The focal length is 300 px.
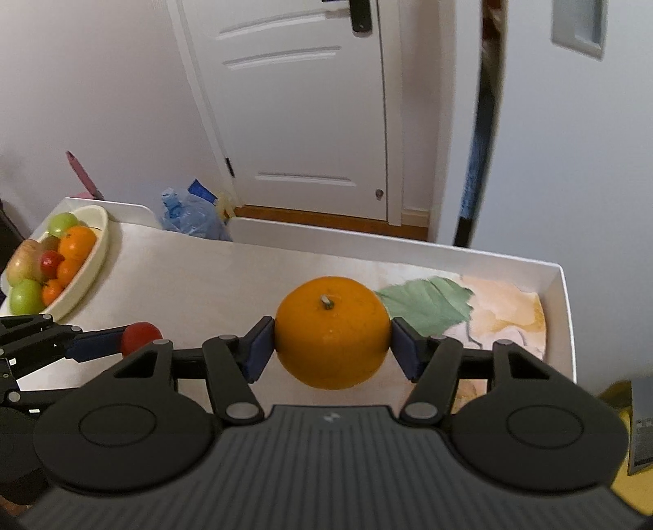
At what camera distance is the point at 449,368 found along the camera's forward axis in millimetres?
74

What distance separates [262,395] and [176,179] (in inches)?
48.25

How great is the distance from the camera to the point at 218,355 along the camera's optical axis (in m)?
0.08

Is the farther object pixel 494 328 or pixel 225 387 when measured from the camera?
pixel 494 328

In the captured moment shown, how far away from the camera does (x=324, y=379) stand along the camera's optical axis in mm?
116

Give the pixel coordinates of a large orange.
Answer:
(332, 331)

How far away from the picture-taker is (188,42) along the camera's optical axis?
0.92 m

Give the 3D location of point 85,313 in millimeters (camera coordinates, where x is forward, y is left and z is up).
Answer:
(237, 256, -66)

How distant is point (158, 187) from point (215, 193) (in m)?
0.37

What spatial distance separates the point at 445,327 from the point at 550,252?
0.544 feet

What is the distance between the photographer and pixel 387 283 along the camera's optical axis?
217 mm

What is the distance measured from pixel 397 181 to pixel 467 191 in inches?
38.35

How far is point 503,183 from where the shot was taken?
22.1 centimetres

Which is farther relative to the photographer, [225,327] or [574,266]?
[574,266]

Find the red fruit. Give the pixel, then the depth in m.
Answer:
[141,336], 0.153 m

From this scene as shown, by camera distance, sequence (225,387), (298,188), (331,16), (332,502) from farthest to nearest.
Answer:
(298,188)
(331,16)
(225,387)
(332,502)

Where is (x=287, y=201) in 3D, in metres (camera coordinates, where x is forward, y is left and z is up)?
(1.460, 0.205, 0.238)

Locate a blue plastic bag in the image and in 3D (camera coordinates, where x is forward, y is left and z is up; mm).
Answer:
[191,215], at (929, 455, 114)

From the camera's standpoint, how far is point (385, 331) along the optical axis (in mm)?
122

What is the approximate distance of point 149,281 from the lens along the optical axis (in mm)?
256
